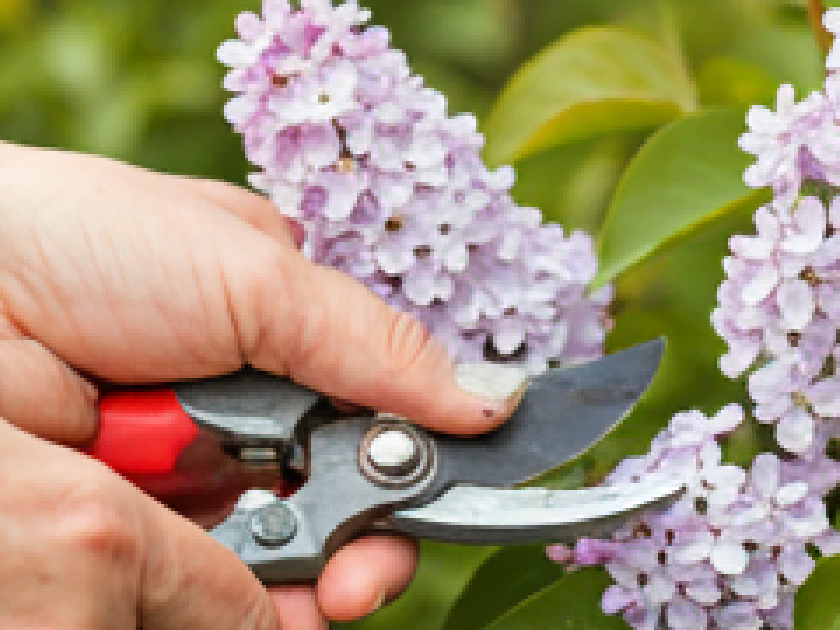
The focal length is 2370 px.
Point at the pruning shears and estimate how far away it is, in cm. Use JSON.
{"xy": [376, 467], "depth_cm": 46.9}
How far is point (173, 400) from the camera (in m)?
0.495
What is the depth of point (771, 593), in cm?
41.9
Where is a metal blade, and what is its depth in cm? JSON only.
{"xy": [533, 512], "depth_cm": 44.4}
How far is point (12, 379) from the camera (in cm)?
48.5
